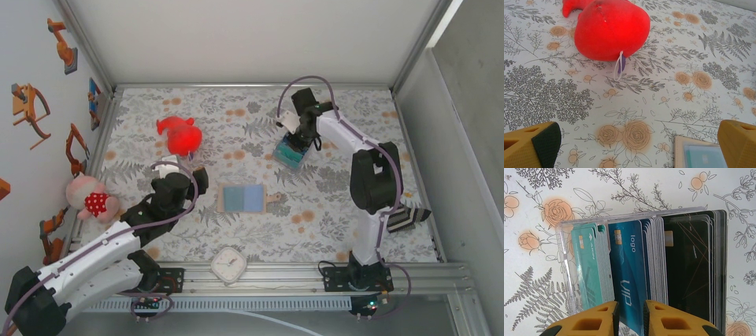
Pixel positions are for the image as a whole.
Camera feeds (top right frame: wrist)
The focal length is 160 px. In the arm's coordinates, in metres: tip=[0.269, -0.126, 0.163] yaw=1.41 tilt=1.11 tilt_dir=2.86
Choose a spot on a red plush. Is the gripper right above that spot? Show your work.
Red plush: pixel (608, 22)
Where the gripper would land: (611, 164)
Gap right in the picture ≈ -0.028 m
Gap up in the picture ≈ 0.161 m
Picture right, in the arm's axes = (cos(yaw), sin(yaw)) = (cos(1.41), sin(1.41)) = (0.160, 0.987)
Picture up, in the arm's axes = (-sin(yaw), cos(yaw)) = (-0.987, 0.160)
Move = gap right × picture right + gap up × picture up = -0.028 × (0.160, 0.987) + 0.161 × (-0.987, 0.160) = (-0.163, -0.002) m
Target = tip + move = (0.269, -0.126) + (-0.163, -0.002) = (0.106, -0.128) m
Length of the move = √((-0.163)² + (-0.002)²) = 0.163 m
Lined up (within 0.02 m)? 0.163 ≥ 0.02, so no
